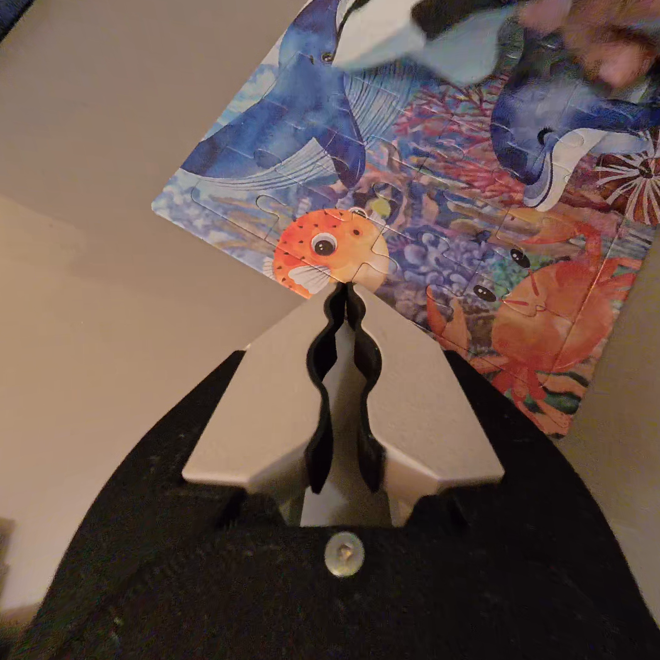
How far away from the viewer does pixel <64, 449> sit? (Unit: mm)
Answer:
153 millimetres.
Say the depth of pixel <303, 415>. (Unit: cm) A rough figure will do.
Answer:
8 centimetres.
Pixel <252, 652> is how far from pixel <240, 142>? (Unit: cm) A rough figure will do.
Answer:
20 centimetres.
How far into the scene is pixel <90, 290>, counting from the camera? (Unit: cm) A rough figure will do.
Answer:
17 centimetres.
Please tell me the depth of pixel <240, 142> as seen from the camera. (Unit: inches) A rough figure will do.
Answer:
7 inches.
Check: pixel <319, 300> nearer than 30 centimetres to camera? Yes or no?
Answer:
Yes.
